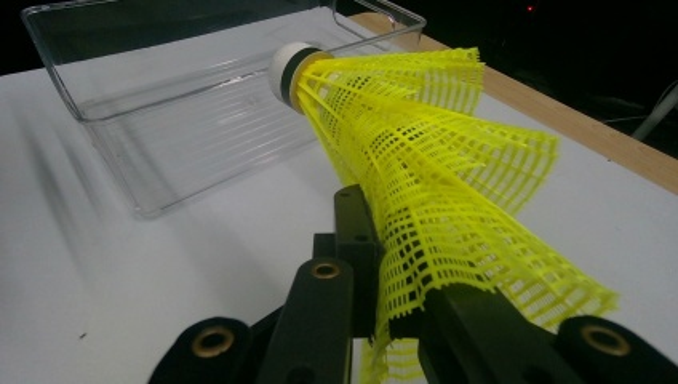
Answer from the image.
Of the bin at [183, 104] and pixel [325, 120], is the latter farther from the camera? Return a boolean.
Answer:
false
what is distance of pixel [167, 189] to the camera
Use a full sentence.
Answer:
Along the camera's viewing axis, pixel [167, 189] is 24.1 centimeters out.
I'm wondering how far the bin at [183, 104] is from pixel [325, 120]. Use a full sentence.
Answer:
The Euclidean distance from pixel [325, 120] to the bin at [183, 104] measures 11.4 centimeters.
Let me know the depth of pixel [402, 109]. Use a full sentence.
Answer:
From where the picture was taken, pixel [402, 109] is about 10.6 centimeters away.
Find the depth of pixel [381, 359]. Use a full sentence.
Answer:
Pixel [381, 359] lies at roughly 7.6 centimeters from the camera.
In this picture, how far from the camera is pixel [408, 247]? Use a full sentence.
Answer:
The estimated depth of pixel [408, 247] from the camera is 7.7 centimeters.
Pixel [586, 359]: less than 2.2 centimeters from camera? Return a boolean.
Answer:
false
